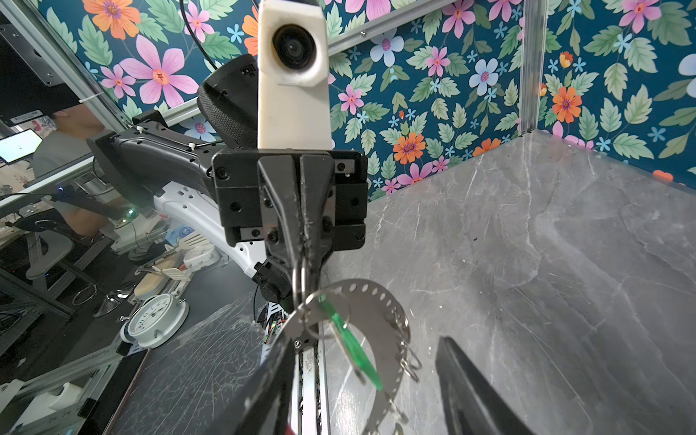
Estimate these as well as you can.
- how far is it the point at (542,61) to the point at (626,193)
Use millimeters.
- Close to 403 millimeters.
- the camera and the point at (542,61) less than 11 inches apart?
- no
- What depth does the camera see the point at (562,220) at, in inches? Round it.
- About 19 inches.
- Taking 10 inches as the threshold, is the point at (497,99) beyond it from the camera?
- yes
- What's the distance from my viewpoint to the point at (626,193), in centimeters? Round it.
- The point at (626,193) sits about 48 centimeters away.
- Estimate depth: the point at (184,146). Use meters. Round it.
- 0.31 meters from the camera.
